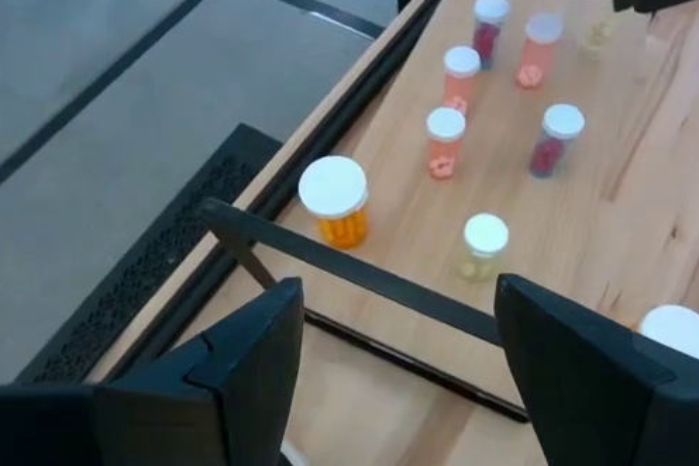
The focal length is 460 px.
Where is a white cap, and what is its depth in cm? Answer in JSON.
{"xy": [331, 182], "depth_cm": 30.4}
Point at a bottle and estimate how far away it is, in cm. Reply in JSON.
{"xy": [485, 233], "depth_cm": 28.3}
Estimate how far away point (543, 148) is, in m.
0.34
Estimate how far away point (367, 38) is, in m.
1.69
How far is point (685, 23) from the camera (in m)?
0.48
